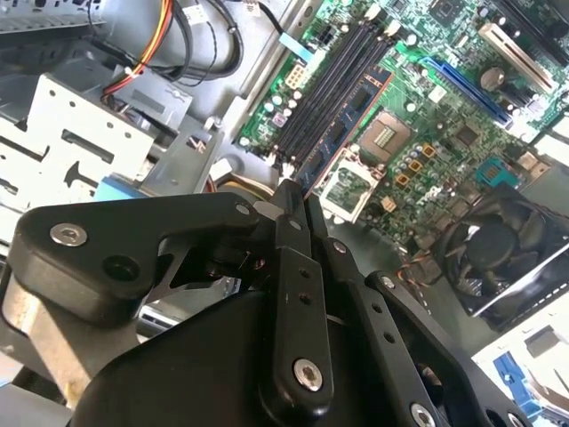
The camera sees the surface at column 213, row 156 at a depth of 28.7 centimetres.
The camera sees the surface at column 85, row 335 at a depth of 6.4 centimetres.
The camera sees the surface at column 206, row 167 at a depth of 26.5 centimetres.
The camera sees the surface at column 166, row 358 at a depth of 6.1 centimetres.
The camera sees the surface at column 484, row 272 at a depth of 28.6 centimetres.
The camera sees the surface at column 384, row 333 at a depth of 8.2 centimetres.
